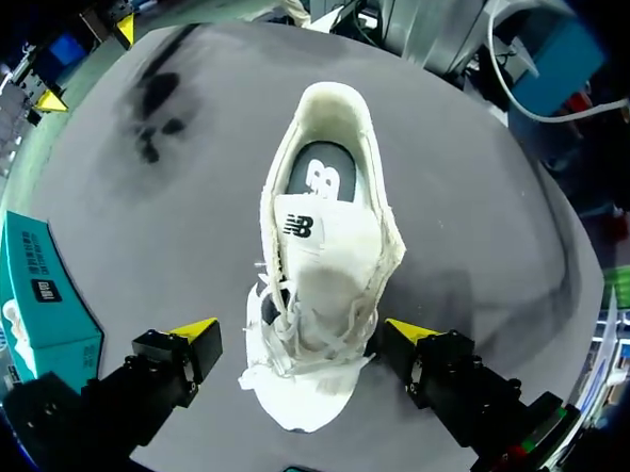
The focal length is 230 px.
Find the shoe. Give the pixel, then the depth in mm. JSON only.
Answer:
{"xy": [320, 306], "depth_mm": 136}

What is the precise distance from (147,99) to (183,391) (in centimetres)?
44.9

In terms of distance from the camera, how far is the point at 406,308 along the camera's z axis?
21.2 centimetres

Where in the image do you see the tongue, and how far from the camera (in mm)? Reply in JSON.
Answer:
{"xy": [304, 230], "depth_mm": 139}

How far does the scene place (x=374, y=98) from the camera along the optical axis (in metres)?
0.256

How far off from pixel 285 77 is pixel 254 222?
21.8cm

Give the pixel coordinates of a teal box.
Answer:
(36, 296)

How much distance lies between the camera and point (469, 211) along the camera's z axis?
23.0 cm

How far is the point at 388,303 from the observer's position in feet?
0.700

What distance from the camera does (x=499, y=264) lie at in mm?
219

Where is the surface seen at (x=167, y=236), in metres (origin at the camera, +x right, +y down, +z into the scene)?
(-0.172, -0.001, 0.224)

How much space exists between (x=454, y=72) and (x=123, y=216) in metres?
0.944

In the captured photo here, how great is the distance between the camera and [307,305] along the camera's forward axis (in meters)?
0.136

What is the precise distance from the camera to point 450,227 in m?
0.226

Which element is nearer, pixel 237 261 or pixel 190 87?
pixel 237 261

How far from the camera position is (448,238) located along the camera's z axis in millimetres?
224

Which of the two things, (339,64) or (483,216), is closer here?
(483,216)

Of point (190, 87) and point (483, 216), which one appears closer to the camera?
point (483, 216)

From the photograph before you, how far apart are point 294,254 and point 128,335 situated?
0.893 feet

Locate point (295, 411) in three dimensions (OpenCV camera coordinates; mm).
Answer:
(-15, 144, 143)

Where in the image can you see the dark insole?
(322, 175)
